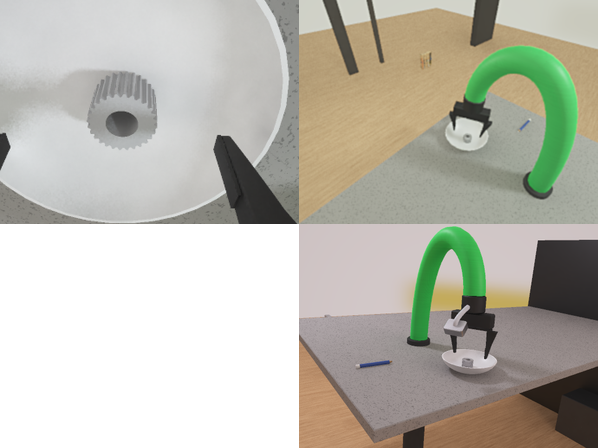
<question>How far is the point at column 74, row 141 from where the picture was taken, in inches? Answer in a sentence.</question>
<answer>The point at column 74, row 141 appears at a camera distance of 6.6 inches.</answer>
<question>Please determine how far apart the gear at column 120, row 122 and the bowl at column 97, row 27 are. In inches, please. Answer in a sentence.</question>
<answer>The segment joining the gear at column 120, row 122 and the bowl at column 97, row 27 has a length of 2.0 inches.</answer>
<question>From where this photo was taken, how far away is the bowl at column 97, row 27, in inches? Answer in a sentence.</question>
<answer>The depth at the bowl at column 97, row 27 is 5.0 inches.</answer>
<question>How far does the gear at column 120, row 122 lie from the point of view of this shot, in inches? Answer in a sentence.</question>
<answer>In camera coordinates, the gear at column 120, row 122 has a depth of 5.8 inches.</answer>
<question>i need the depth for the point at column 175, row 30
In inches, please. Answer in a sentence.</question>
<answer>From where the picture was taken, the point at column 175, row 30 is about 5.1 inches away.</answer>
